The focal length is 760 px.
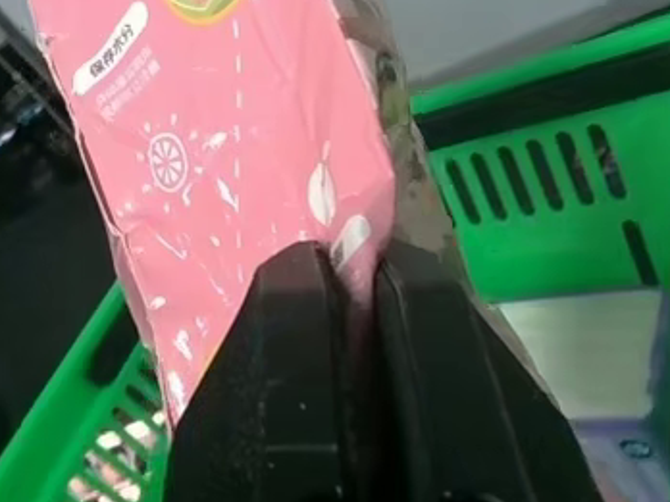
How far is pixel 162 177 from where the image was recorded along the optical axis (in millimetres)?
130

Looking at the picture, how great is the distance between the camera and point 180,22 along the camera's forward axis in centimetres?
12.8

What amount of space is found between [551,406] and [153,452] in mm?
354

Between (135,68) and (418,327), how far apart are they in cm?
8.7

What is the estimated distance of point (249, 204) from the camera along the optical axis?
0.115 m

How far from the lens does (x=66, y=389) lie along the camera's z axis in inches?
14.71

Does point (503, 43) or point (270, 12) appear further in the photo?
point (503, 43)

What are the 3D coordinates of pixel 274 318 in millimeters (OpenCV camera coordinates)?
(-6, 7, 75)

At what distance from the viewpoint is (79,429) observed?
371 millimetres

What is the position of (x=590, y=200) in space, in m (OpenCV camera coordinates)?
(0.113, -0.023, 0.349)

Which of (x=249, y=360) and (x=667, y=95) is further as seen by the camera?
(x=667, y=95)

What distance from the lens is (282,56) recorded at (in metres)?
0.112

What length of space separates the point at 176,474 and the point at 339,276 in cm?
3.6

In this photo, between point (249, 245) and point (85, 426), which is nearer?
point (249, 245)

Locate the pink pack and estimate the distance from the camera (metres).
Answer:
(203,43), 0.124 metres

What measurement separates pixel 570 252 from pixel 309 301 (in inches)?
12.28

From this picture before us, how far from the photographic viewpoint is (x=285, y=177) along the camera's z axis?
0.356 feet

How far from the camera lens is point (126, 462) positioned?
0.382m
